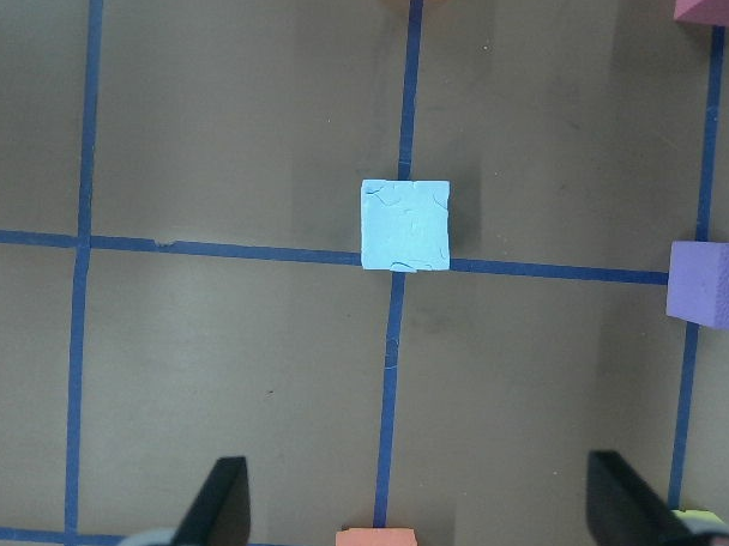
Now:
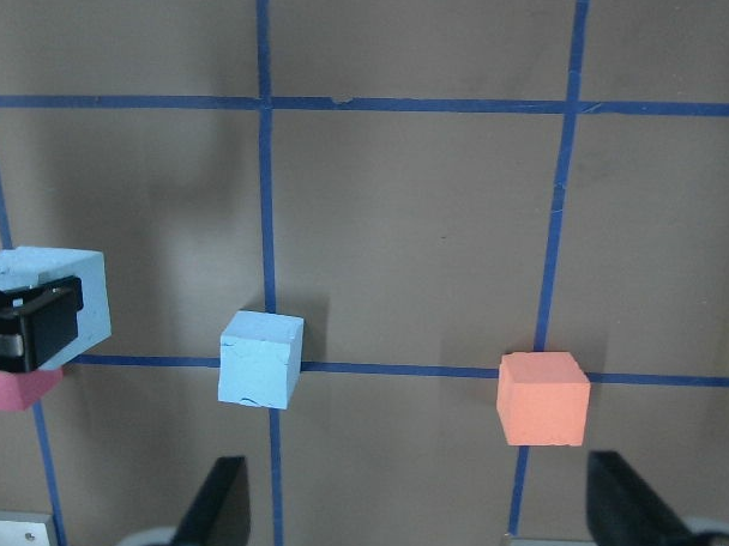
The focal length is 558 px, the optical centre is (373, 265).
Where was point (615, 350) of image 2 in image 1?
[464, 527]
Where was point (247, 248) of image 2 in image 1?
[51, 397]
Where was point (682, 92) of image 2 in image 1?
[510, 251]
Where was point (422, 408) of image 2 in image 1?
out of view
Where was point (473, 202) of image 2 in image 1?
[301, 355]
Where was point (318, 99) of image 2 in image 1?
[139, 241]
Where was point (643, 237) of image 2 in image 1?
[483, 398]
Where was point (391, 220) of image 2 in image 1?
[213, 371]
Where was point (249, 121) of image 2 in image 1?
[65, 260]
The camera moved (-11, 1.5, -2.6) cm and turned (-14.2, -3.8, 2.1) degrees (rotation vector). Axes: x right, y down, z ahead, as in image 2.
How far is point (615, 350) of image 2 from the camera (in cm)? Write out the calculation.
Same point in image 1: (464, 527)
Lens distortion: small
With the camera's turn undone = (464, 527) rotated by (14.2, 3.8, -2.1) degrees = (500, 371)
Parallax in x = 500 - 615 = -115 px
Pixels from centre = 500 - 373 = 127 px
Depth = (focal length * move right - pixels from centre * move ahead) / parallax = (558 * (-11) - 127 * (-2.6)) / (-115) = (-6138 - (-330.2)) / (-115) = -5807.8 / (-115) = 50.5 cm
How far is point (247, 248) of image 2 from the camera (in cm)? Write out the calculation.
Same point in image 1: (51, 397)
Lens distortion: small
With the camera's turn undone = (51, 397) rotated by (14.2, 3.8, -2.1) degrees = (109, 265)
Parallax in x = 109 - 247 = -138 px
Pixels from centre = 109 - 373 = -264 px
Depth = (focal length * move right - pixels from centre * move ahead) / parallax = (558 * (-11) - (-264) * (-2.6)) / (-138) = (-6138 - 686.4) / (-138) = -6824.4 / (-138) = 49.5 cm
